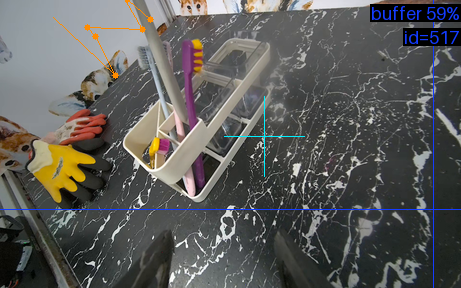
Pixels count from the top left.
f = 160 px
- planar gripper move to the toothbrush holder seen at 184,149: left 4.4 centimeters and up 0.6 centimeters
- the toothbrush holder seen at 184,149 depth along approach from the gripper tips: 9.3 centimeters
